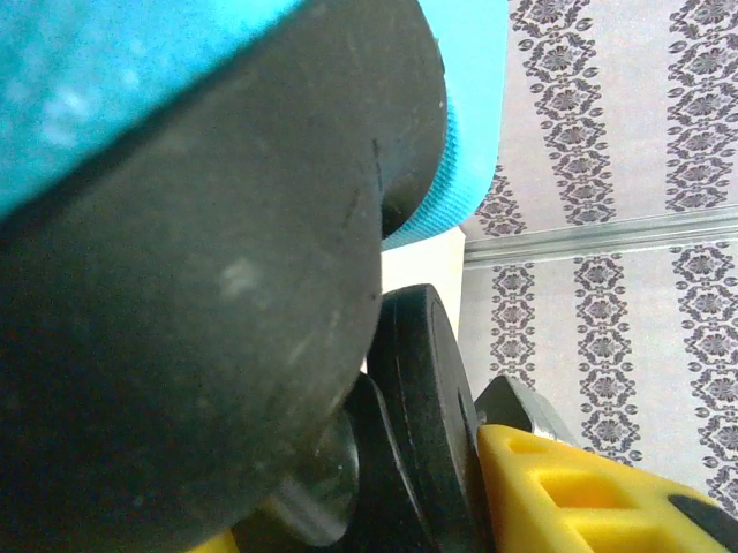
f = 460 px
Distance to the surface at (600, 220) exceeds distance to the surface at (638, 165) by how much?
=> about 4.4 in
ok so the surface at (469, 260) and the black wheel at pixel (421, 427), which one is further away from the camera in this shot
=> the surface at (469, 260)
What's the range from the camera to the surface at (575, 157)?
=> about 23.6 in
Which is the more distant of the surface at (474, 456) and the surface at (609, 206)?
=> the surface at (609, 206)
